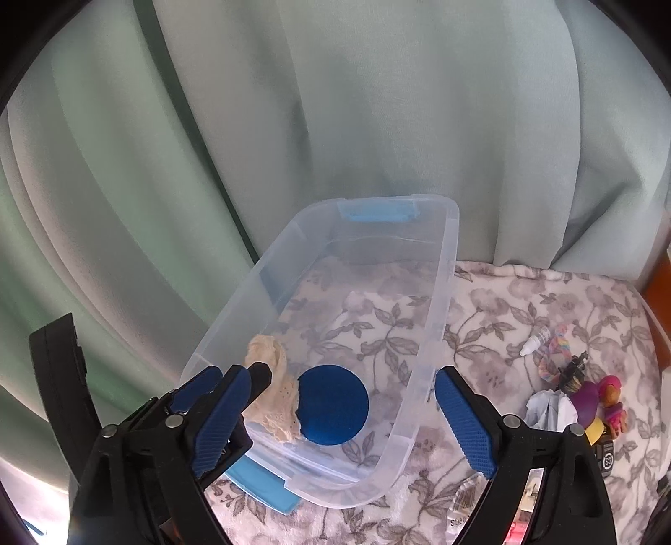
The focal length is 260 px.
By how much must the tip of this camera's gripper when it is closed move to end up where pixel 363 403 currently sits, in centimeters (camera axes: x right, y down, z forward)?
(2.3, 7.2, 11.4)

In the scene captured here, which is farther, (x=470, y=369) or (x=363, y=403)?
(x=470, y=369)

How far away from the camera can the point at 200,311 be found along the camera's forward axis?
326 mm

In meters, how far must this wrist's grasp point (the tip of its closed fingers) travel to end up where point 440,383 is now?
0.05

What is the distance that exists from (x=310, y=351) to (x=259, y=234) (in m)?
0.19

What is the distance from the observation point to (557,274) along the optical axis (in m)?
0.30

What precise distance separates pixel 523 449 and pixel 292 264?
12.34 inches

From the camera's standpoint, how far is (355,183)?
1.097 ft

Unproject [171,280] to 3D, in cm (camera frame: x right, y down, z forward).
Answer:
(-21.6, -1.9, 28.1)

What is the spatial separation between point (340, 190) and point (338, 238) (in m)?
0.07

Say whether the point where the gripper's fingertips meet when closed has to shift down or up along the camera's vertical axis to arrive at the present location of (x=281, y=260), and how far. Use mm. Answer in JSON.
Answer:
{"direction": "up", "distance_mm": 79}

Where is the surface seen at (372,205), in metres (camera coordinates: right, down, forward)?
(0.041, -0.112, 0.305)

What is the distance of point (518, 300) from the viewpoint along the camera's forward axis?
317 mm

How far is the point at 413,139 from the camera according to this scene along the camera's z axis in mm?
244

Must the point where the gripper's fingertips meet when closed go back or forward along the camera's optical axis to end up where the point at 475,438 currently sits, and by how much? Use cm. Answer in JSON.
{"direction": "back", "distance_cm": 6.2}

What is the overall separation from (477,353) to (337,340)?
20.0cm

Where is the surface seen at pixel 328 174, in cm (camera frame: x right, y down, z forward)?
(-1.5, -17.2, 34.0)

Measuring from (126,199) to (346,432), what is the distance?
0.35 m

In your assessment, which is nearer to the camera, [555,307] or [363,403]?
[363,403]

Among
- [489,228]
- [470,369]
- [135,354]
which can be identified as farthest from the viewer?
[489,228]

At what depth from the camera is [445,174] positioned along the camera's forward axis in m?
0.27

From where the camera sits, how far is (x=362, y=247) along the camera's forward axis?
369 millimetres

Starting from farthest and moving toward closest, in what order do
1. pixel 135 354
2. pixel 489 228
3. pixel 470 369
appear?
pixel 489 228 > pixel 470 369 > pixel 135 354

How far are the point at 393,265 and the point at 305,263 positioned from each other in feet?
0.56

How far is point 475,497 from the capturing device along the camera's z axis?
178 mm

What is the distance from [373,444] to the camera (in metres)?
0.26
